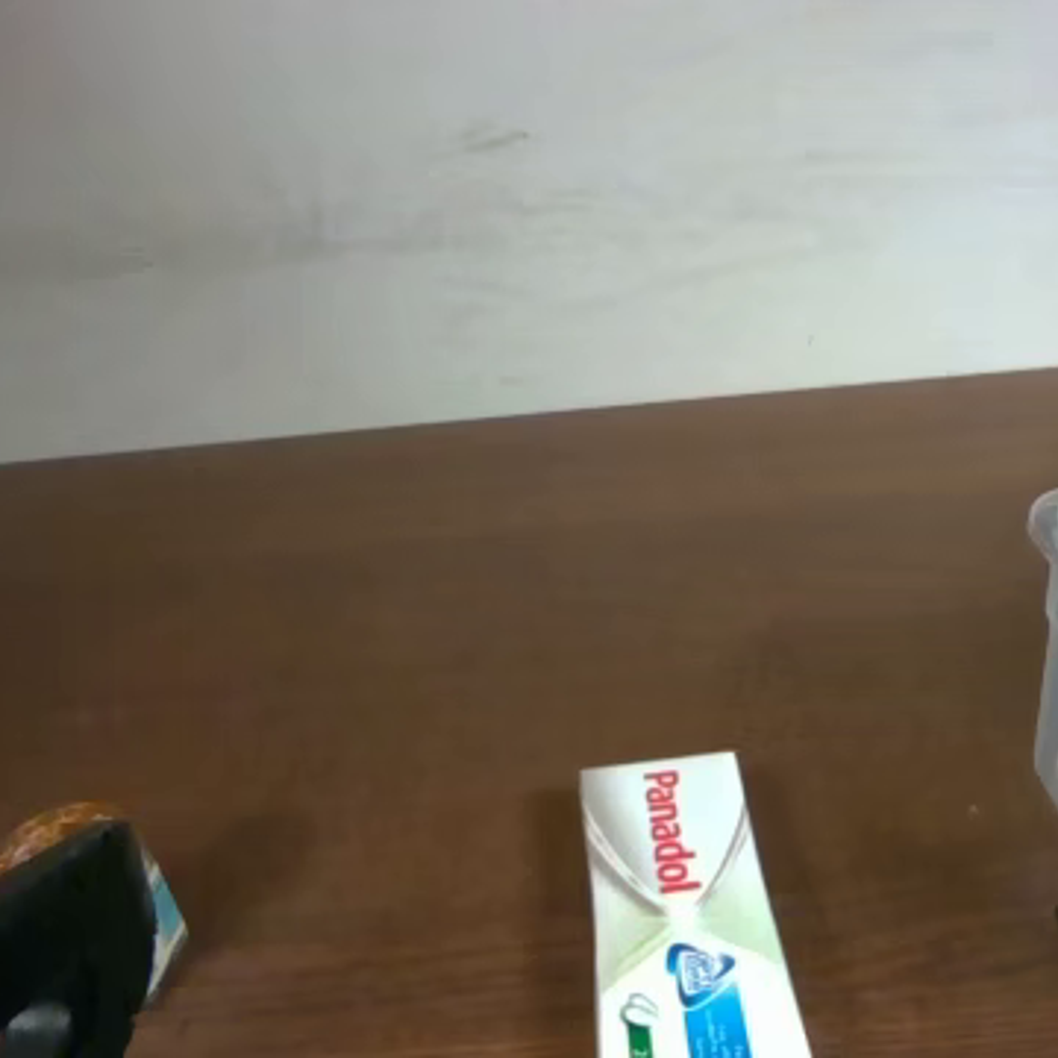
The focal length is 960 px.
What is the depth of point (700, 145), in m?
0.55
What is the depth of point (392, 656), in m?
0.40
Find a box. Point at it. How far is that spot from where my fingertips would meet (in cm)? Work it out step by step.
Where the fingertips would meet: at (610, 869), depth ≈ 9.5 cm
Box: at (692, 965), depth ≈ 23.9 cm
Forward = object depth - fingertip depth = 23.9 - 9.5 = 14.4 cm
Right of the fingertips ≈ 1.9 cm
Down from the fingertips ≈ 7.5 cm
Distance = sqrt(forward^2 + right^2 + down^2) = sqrt(14.4^2 + 1.9^2 + 7.5^2) = 16.3 cm
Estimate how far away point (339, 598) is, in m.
0.45
